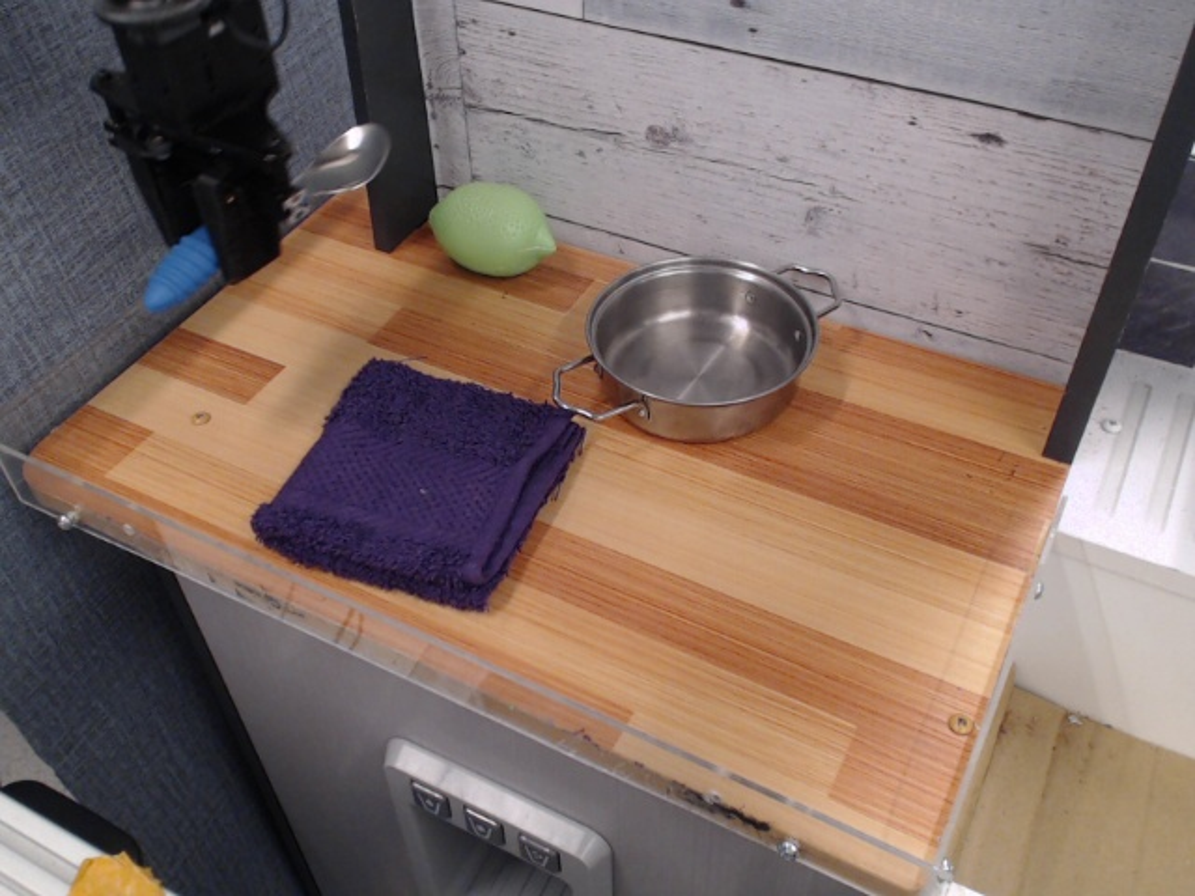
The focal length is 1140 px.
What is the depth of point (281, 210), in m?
0.410
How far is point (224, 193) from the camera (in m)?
0.412
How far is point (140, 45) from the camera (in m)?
0.388
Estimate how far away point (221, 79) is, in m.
0.407
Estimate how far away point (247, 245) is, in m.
0.444
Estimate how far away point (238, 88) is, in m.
0.415
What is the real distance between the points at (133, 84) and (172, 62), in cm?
2.8
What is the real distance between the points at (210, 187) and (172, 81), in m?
0.038
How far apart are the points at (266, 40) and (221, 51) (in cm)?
2.1
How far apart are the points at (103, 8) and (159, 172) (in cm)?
7.0
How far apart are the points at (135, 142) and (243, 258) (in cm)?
5.8
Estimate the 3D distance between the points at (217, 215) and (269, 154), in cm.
4.0
